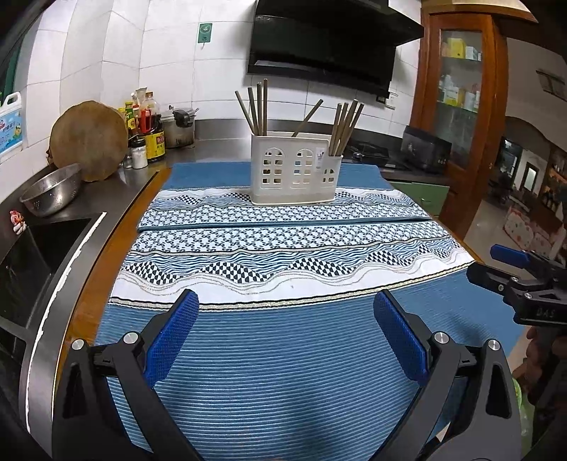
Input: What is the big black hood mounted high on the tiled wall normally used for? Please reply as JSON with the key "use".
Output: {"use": "drawing away smoke and steam from cooking"}
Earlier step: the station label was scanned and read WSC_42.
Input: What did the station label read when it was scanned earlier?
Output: The station label read WSC_42.
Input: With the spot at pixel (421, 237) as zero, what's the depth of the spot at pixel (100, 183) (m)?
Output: 0.138 metres
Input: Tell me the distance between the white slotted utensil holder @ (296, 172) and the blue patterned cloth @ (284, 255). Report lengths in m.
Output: 0.185 metres
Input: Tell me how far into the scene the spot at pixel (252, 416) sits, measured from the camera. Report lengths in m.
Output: 0.138 metres
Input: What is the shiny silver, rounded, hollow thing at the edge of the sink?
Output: A metal bowl
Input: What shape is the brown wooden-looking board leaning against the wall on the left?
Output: Round
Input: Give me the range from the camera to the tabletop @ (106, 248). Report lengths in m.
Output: 0.293 metres
